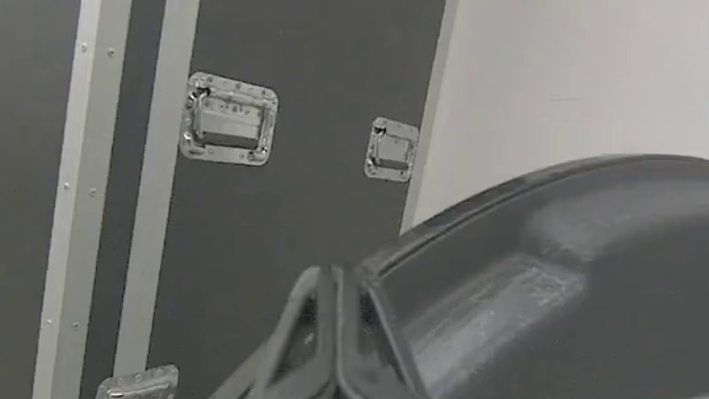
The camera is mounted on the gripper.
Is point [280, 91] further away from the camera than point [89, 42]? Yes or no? Yes
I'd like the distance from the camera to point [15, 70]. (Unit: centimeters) 74.6
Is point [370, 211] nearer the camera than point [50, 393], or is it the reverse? point [50, 393]
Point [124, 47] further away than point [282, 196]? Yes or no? No
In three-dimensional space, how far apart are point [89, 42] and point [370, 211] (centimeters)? 58.4
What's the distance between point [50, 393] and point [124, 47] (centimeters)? 38.7
